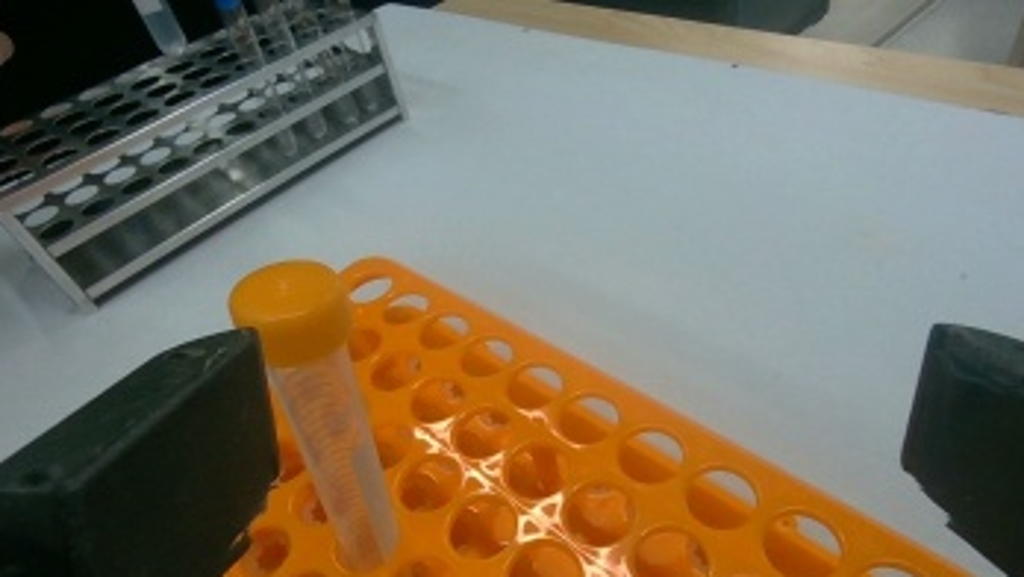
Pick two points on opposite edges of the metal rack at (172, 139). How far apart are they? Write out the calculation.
Actual size ≈ 24.1 cm
Edges: (13, 235), (383, 54)
Apparent size = √((383 - 13)² + (235 - 54)²) = 412 px
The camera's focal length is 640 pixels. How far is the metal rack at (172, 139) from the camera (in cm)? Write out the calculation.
Depth = focal length · actual size / apparent size = 640 · 24.1 / 412 = 37.4 cm
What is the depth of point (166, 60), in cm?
41.1
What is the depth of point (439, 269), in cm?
33.2
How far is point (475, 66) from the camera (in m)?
0.51
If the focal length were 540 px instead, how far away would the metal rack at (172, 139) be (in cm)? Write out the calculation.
Depth = focal length · actual size / apparent size = 540 · 24.1 / 412 = 31.6 cm
